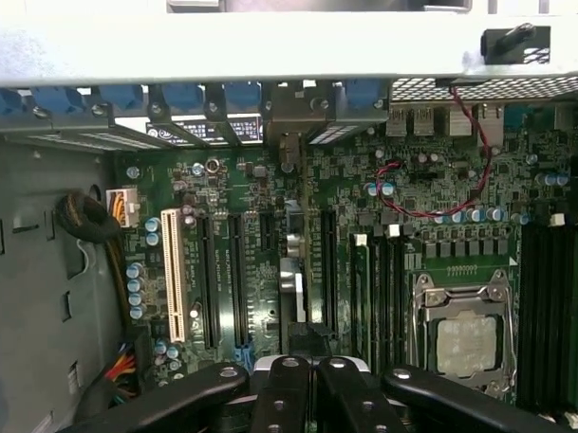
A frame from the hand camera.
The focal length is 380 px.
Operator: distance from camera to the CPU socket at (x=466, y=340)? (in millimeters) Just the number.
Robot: 260
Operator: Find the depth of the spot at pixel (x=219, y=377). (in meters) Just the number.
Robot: 0.097
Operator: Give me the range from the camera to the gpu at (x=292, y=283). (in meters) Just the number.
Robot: 0.184
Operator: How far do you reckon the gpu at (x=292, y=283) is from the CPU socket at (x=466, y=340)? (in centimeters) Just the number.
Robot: 15.4
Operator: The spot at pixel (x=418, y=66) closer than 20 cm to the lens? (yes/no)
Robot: yes
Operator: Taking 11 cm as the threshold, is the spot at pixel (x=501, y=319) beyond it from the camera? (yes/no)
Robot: yes
